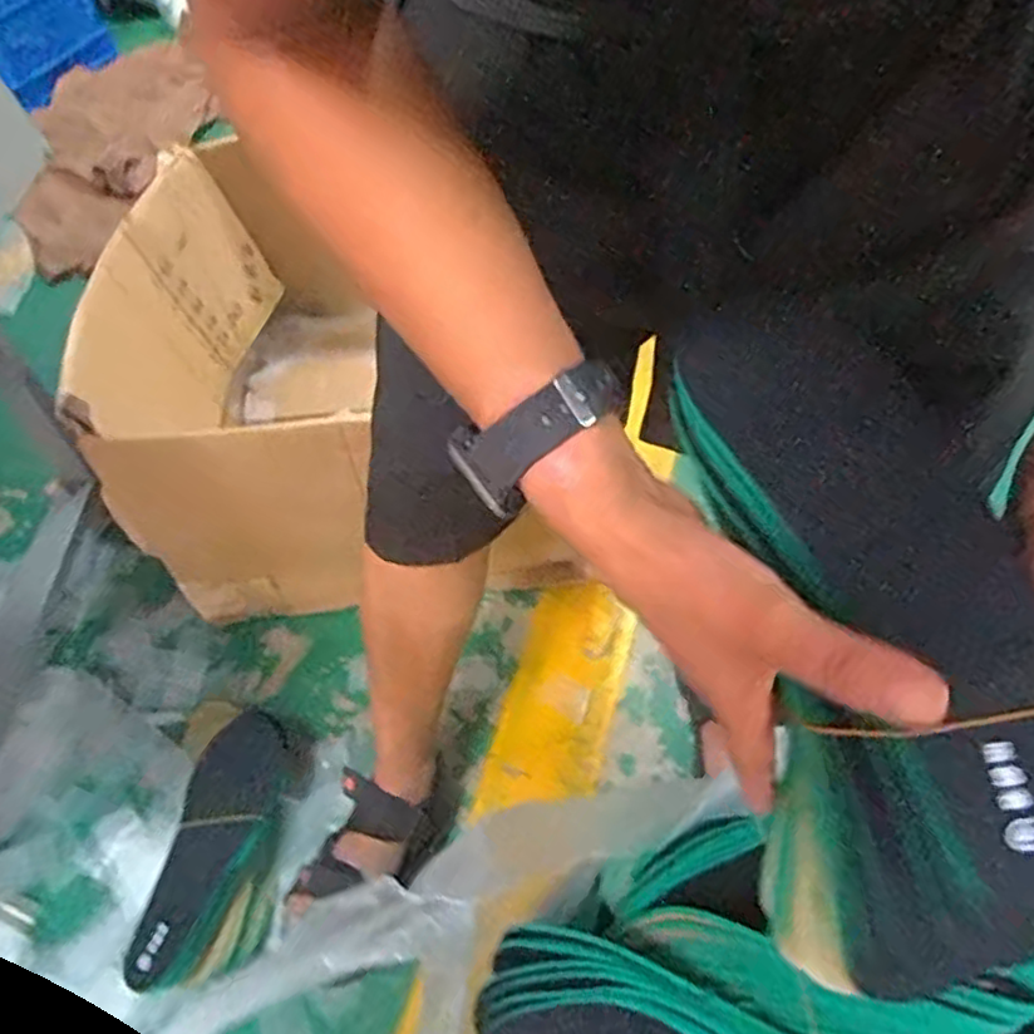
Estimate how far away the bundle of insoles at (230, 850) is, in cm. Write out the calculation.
Edge pixels: (257, 706), (153, 990)
Real size ≈ 30.7 cm
Size in pixels = √((257 − 153)² + (990 − 706)²) = 302 px
Focal length ≈ 780 px
Depth = focal length × real size / size in pixels = 780 × 30.7 / 302 = 79.3 cm
